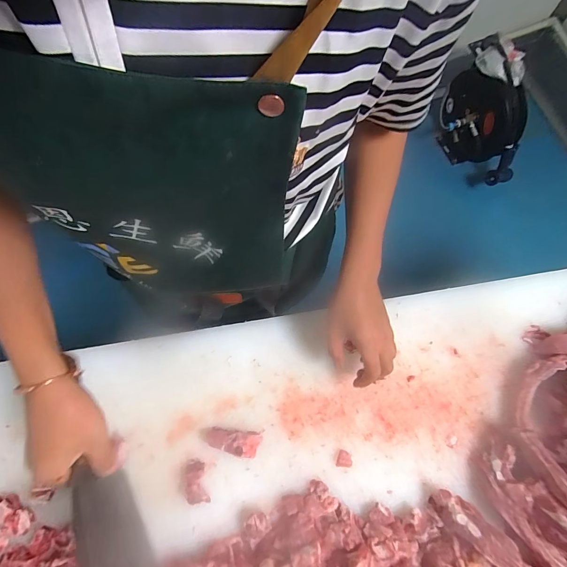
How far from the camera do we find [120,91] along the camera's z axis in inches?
6.88

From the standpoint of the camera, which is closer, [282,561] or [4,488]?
[282,561]

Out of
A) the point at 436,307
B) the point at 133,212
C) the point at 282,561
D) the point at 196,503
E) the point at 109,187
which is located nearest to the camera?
the point at 109,187

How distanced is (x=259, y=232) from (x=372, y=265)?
0.23 meters

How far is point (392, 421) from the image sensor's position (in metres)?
0.53

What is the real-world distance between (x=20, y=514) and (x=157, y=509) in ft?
0.62

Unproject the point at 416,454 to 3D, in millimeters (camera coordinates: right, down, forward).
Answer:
(195, 252, 521)

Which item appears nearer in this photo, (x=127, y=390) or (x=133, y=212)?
(x=133, y=212)

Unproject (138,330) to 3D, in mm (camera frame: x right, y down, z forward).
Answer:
(-216, 70, 528)

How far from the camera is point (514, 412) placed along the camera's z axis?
50.6 centimetres

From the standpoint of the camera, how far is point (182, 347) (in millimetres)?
564

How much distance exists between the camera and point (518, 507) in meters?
0.46

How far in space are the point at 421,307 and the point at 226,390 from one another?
0.34 meters

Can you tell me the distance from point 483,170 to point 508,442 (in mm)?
1147

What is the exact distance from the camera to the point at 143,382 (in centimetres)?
54.1

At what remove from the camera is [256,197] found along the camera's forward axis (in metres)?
0.24

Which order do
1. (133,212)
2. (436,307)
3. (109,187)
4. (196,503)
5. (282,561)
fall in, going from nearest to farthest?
(109,187), (133,212), (282,561), (196,503), (436,307)

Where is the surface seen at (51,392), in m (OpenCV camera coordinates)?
(-0.245, 0.115, 0.372)

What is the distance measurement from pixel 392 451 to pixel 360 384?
119 mm

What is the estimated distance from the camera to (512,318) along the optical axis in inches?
22.35

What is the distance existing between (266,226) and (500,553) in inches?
18.90

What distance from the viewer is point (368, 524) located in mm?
478

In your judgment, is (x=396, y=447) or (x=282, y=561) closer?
(x=282, y=561)
